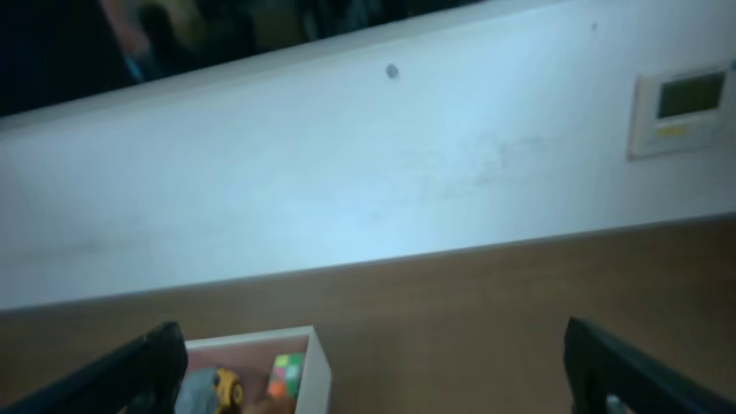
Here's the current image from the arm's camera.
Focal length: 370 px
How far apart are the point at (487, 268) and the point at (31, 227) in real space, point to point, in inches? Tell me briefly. Around 34.7 in.
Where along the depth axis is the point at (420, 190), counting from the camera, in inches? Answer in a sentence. The depth is 25.4 in.
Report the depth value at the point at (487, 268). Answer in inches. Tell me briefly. Roughly 24.7 in from the viewpoint.
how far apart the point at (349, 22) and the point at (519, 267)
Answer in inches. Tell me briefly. Just about 18.3 in.
